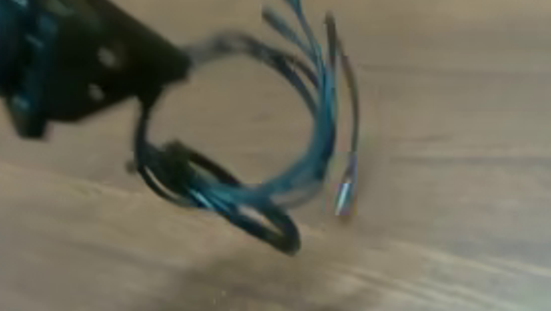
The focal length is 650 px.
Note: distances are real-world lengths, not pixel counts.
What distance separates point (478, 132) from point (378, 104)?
11.1 centimetres

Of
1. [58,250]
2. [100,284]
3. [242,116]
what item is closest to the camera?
[100,284]

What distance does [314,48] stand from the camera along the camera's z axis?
736mm

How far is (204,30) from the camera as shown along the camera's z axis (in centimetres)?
85.4

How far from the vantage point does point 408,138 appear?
62.2 cm

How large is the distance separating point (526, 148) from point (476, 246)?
111 millimetres

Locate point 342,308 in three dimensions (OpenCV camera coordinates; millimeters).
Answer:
(55, 123, 530)

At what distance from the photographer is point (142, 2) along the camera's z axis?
95.1cm

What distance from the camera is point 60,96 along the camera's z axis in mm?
325

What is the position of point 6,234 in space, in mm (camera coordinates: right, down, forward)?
(-285, 83, 715)

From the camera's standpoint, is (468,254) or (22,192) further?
(22,192)

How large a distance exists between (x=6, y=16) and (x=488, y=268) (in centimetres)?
38.9

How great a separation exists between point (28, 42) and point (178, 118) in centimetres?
43.5

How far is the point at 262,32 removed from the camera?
2.661ft

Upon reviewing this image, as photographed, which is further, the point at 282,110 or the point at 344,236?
the point at 282,110

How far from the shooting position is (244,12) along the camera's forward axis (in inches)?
33.48

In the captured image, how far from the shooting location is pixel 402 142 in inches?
24.54
